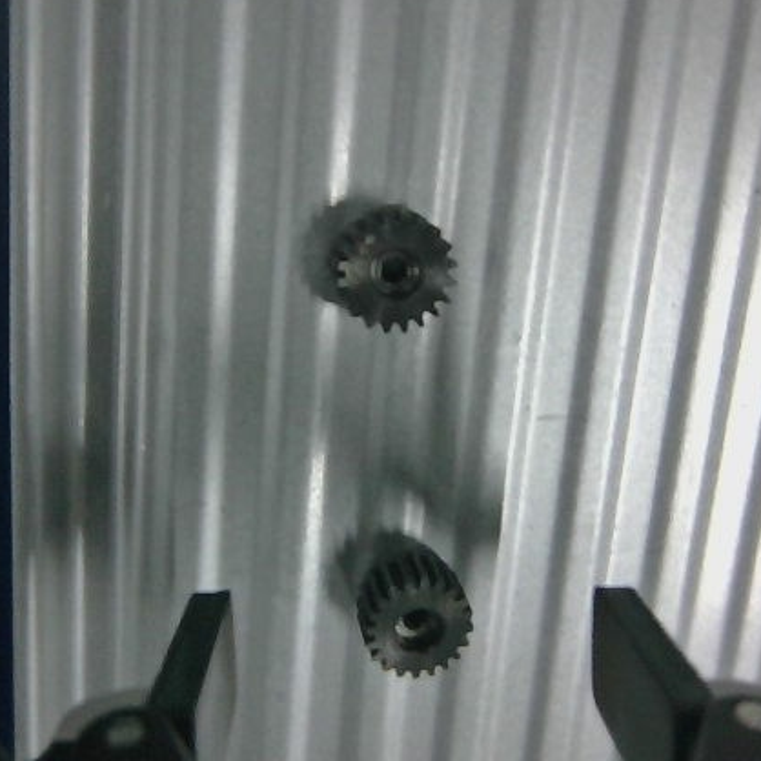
<question>Quick one: is the bearing gear located at (414,614) under 2 inches wide?</question>
<answer>Yes.</answer>
<question>Tell me how far into the scene the bearing gear located at (414,614) sits, measured from the camera. A rough figure will do. Tell me briefly.</question>
<answer>The camera is separated from the bearing gear located at (414,614) by 7 inches.</answer>
